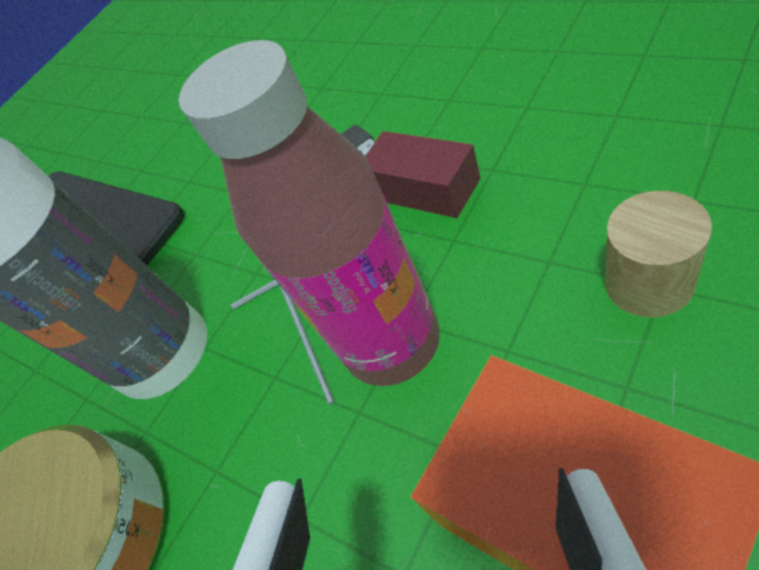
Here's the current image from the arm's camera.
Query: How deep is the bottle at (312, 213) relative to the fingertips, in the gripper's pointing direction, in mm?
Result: 41
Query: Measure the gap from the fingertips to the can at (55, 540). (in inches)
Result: 6.0
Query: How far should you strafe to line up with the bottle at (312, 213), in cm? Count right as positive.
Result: -3.3
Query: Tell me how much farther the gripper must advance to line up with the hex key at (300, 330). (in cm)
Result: 13.0
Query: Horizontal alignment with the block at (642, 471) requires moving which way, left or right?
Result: right
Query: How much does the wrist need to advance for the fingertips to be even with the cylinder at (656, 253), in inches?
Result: 3.0
